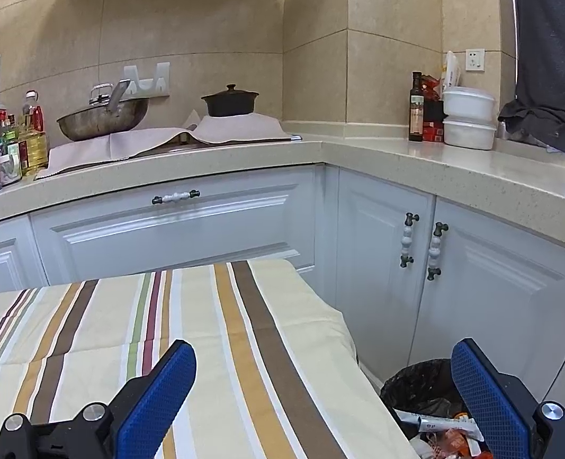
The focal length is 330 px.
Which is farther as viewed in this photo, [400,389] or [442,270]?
[442,270]

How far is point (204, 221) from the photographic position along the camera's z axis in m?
0.816

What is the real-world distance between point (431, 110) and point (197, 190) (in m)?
0.763

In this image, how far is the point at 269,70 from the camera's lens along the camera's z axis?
130.8 centimetres

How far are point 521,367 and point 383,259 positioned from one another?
404 mm

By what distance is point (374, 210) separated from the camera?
74.7cm

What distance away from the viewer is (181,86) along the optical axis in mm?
1185

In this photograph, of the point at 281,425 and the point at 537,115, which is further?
the point at 537,115

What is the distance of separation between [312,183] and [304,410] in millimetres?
711

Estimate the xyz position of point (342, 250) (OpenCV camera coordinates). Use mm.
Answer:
(167, 57, 906)

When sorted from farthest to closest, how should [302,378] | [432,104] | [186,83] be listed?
[186,83]
[432,104]
[302,378]

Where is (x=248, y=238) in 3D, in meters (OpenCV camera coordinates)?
(-0.093, 0.024, 0.882)

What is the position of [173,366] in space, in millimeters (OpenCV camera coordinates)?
(-37, 44, 98)

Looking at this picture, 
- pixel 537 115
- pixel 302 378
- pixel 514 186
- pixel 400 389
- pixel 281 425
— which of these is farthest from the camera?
pixel 537 115

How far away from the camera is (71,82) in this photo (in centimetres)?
98.6

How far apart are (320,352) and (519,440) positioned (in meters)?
0.307

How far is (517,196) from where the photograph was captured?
1.240 ft

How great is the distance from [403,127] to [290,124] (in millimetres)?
463

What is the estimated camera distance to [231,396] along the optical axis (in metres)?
0.290

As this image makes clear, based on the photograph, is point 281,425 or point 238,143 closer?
point 281,425

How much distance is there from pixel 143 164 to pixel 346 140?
54.3cm

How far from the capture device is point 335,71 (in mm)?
973

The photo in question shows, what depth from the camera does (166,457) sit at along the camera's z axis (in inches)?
8.58
